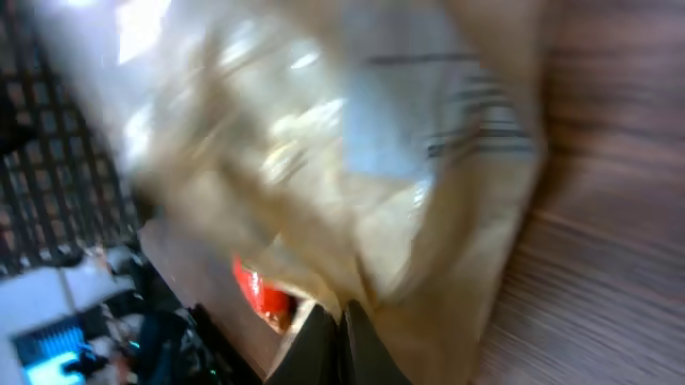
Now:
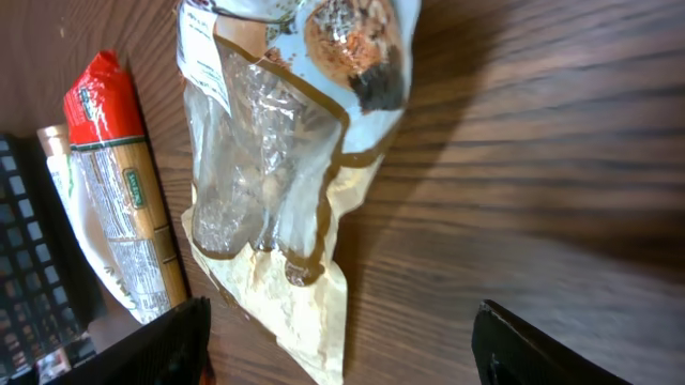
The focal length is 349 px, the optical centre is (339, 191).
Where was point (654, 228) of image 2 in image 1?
out of view
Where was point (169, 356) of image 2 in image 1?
on the gripper
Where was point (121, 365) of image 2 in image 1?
on the gripper
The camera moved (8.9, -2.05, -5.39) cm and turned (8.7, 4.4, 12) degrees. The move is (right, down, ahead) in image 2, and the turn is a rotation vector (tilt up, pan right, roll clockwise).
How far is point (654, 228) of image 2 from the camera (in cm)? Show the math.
Match in image 1: out of view, so can't triangulate
Estimated depth: about 9.1 cm
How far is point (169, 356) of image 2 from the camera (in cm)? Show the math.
Match in image 1: it moves with the camera, so can't triangulate
Estimated depth: about 7.6 cm
